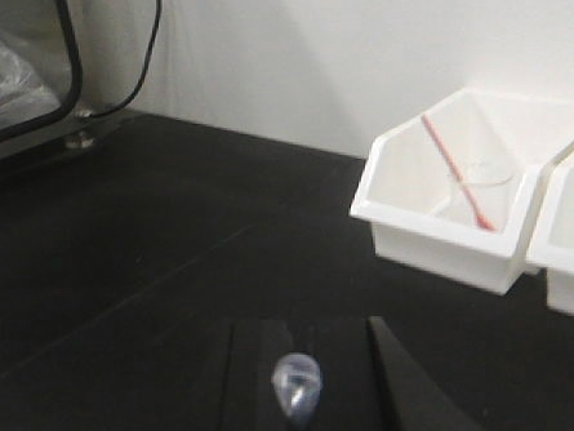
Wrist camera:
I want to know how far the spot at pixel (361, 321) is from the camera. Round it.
about 11cm
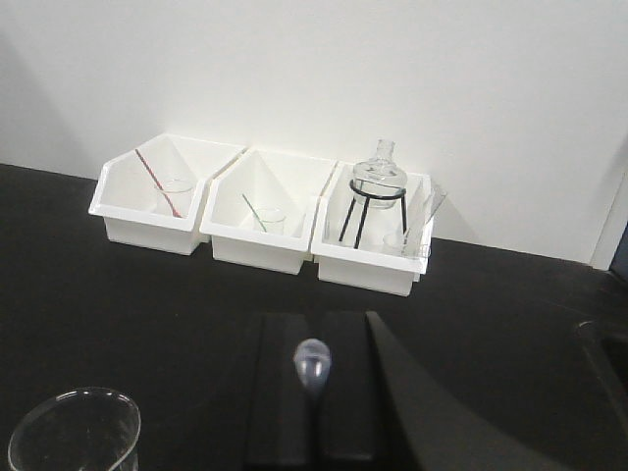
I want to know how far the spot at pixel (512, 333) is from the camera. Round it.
about 62cm
